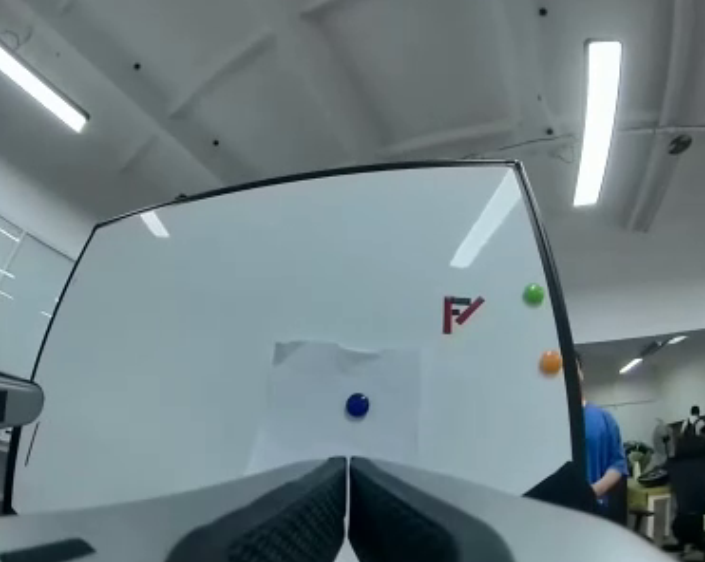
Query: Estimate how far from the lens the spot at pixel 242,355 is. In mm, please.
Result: approx. 421 mm
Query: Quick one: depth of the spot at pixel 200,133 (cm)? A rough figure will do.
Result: approx. 291 cm
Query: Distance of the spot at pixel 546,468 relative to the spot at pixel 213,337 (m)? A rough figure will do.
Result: approx. 0.52 m
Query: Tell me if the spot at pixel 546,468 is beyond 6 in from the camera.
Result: yes
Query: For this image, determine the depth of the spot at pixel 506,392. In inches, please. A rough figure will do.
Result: approx. 13 in
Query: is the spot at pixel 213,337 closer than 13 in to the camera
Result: no
